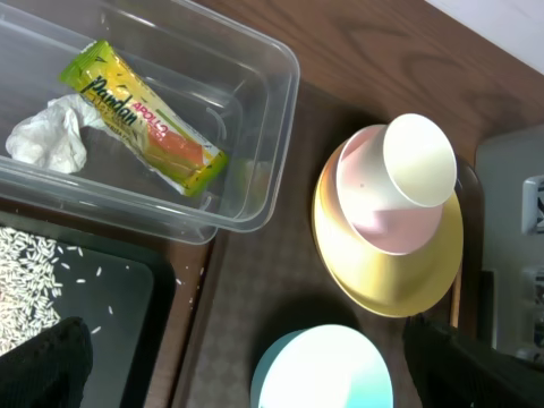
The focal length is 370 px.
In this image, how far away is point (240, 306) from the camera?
1.024ft

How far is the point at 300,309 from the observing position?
335mm

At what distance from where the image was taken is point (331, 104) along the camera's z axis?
0.39 meters

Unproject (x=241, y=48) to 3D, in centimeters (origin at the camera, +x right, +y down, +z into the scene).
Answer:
(-2.2, -10.9, 25.7)

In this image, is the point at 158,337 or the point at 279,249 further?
the point at 279,249

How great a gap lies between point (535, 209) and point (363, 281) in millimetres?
200

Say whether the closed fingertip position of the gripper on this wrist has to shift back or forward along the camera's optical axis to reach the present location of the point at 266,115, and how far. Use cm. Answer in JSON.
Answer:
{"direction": "forward", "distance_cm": 17.3}

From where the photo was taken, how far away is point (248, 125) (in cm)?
30.2

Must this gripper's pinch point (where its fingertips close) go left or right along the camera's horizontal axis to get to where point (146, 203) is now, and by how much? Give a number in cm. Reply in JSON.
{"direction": "left", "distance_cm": 6.0}

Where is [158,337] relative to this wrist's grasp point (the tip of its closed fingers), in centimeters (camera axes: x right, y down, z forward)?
(-8.0, 6.8, 18.0)

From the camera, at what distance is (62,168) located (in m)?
0.26

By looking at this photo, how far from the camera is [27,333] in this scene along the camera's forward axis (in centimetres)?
24.2

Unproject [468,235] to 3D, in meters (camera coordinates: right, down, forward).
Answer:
(0.219, 0.035, 0.426)

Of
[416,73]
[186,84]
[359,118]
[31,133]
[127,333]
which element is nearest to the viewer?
[31,133]

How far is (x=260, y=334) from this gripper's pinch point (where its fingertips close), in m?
0.23

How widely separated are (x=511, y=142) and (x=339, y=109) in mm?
216

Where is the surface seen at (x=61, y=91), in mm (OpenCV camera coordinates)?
(-167, -90, 280)

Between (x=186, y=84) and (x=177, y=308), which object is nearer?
(x=177, y=308)

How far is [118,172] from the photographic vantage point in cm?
28.3

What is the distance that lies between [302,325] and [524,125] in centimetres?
43.1

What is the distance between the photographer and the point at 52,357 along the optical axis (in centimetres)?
7.4

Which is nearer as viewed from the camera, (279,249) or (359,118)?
(279,249)

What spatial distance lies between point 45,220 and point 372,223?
0.27 metres

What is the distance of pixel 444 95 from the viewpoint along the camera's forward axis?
46.6 cm

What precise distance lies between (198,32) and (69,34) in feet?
0.39

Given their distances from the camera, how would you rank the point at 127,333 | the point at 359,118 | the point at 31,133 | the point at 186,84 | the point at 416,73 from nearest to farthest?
1. the point at 31,133
2. the point at 127,333
3. the point at 186,84
4. the point at 359,118
5. the point at 416,73

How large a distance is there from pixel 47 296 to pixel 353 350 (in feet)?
0.82
